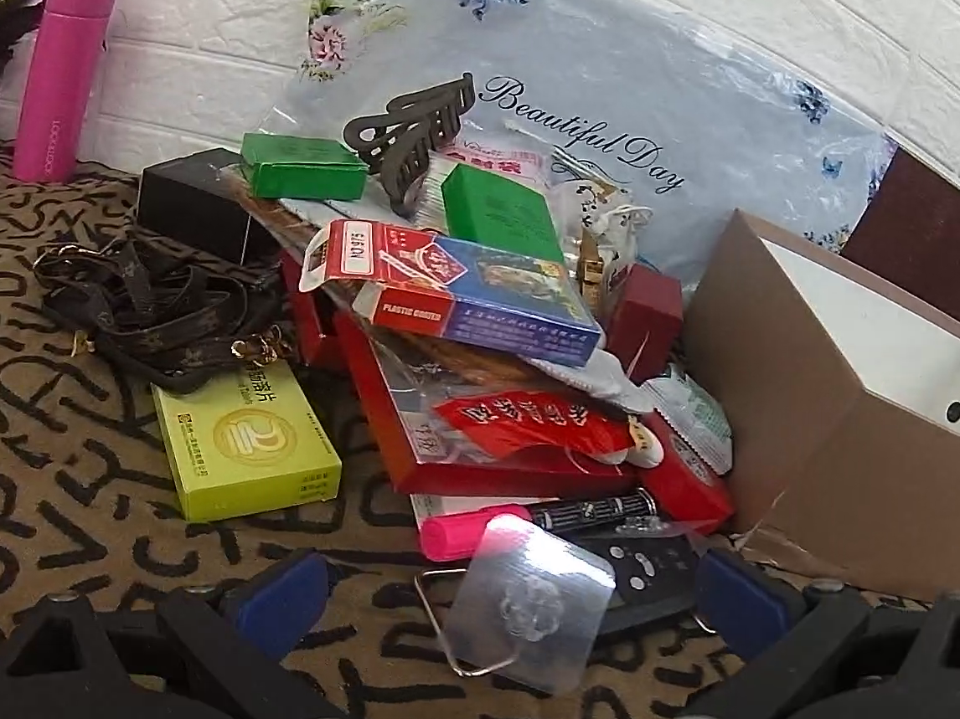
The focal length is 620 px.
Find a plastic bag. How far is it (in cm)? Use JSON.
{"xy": [603, 86], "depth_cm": 41.3}
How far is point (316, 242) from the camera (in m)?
0.233
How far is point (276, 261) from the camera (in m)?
0.368
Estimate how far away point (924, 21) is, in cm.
37.2
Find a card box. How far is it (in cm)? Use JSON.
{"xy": [469, 297], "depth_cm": 21.8}
